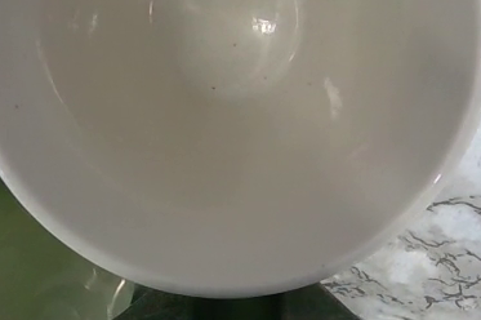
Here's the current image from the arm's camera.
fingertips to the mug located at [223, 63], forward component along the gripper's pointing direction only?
Approximately 1.6 cm.

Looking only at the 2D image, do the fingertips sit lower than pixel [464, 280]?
No.

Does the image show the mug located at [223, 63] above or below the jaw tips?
Above.

